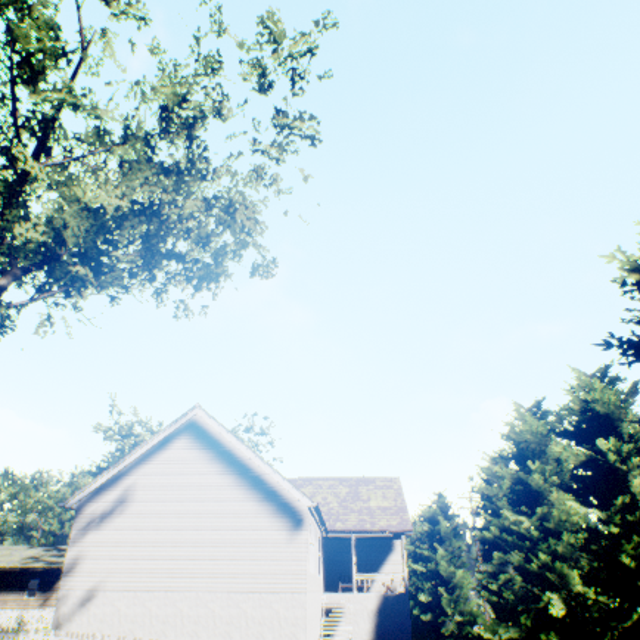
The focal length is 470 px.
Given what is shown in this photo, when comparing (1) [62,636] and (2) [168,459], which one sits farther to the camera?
(2) [168,459]

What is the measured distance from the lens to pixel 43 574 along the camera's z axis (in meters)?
39.0

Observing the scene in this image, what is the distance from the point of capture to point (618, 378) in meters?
15.0

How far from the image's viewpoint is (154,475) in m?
20.2

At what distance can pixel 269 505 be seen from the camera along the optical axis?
19.3 m

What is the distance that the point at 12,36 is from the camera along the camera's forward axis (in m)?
12.4

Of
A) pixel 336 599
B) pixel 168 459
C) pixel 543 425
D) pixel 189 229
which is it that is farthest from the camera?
pixel 336 599

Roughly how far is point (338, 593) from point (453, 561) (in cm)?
1529

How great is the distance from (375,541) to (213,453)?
48.9 ft

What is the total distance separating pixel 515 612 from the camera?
17.5 metres

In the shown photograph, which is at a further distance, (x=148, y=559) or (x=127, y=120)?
(x=148, y=559)

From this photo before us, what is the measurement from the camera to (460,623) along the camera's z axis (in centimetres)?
3499

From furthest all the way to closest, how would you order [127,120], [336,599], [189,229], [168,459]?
[336,599] > [168,459] > [189,229] > [127,120]

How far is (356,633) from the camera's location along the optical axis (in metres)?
24.8

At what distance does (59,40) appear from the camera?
526 inches

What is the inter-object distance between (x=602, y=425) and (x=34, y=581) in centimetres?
5763

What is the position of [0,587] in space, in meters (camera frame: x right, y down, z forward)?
(-28.27, 23.74, 38.58)

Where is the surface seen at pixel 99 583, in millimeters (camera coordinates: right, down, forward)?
(-9052, 10825, 18015)

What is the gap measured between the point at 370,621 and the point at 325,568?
4661mm

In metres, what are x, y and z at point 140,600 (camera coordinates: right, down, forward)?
(-7.20, 11.31, 17.61)

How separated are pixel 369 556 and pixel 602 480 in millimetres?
19581

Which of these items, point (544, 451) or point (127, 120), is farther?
point (544, 451)

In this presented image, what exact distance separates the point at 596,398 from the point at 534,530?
626cm
